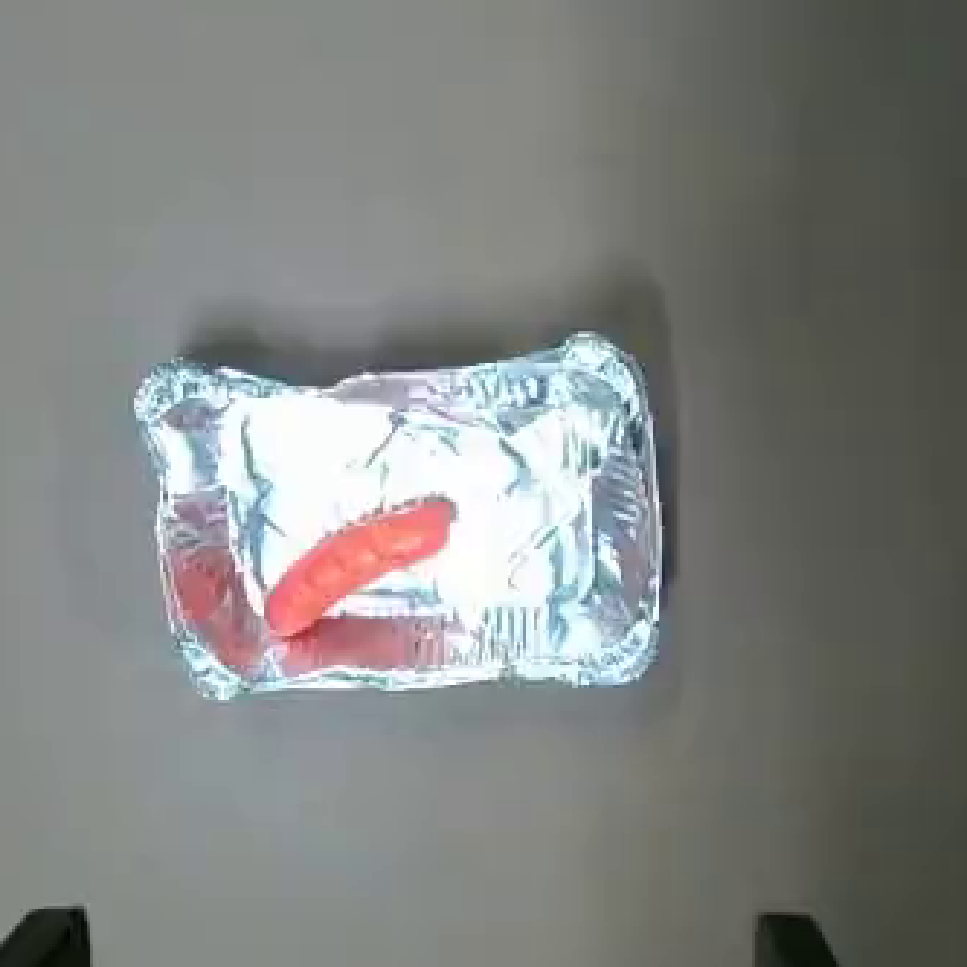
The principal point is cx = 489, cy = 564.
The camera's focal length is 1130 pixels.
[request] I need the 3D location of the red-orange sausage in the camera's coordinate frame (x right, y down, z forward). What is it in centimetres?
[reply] (-6.0, 0.1, 53.2)
